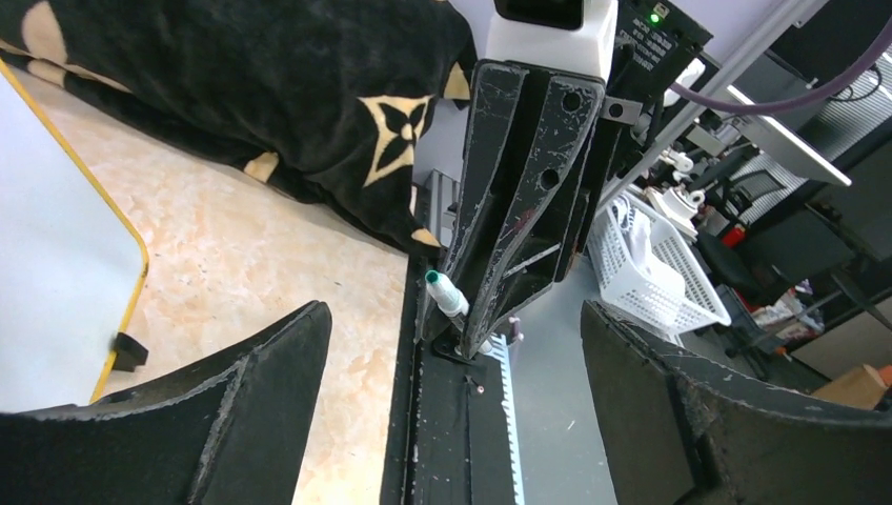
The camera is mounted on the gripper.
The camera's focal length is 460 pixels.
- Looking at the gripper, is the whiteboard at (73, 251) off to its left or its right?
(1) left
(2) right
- 1
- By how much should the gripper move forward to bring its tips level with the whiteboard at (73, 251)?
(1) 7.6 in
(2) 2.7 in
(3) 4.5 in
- 3
